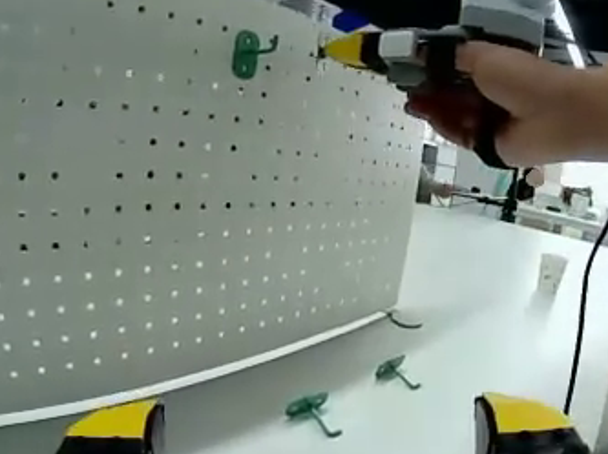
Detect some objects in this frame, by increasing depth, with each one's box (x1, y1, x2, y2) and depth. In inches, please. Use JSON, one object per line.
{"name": "green hook", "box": [232, 29, 279, 80], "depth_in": 12.3}
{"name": "green hook", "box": [285, 392, 341, 438], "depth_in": 13.0}
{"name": "green hook", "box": [374, 356, 422, 390], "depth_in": 16.3}
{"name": "white cup", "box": [539, 253, 568, 294], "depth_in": 29.9}

